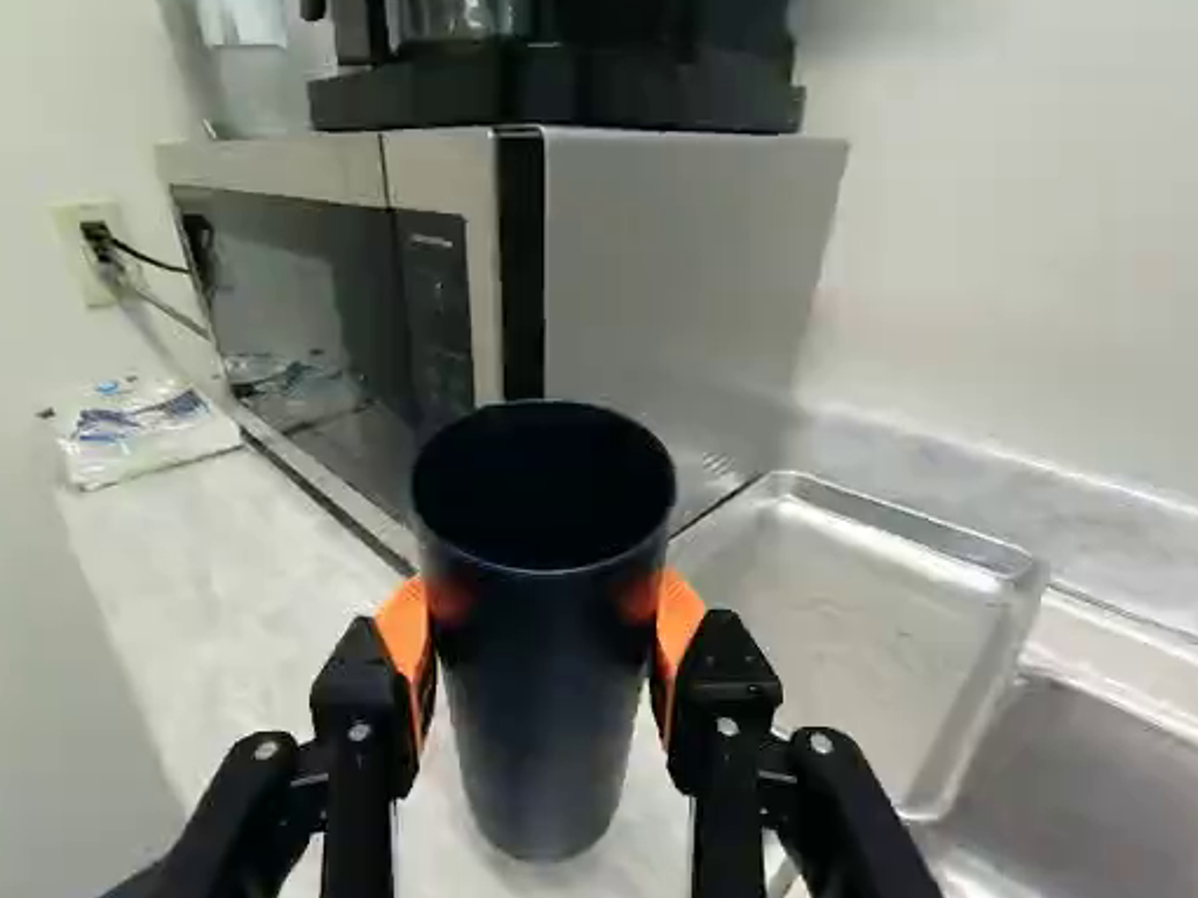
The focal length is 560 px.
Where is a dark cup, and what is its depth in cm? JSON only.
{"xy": [547, 704], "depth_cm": 15.4}
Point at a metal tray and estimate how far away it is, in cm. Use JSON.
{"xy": [868, 608], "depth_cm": 44.5}
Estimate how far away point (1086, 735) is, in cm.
38.2
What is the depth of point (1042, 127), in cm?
40.5
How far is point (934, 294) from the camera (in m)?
0.492
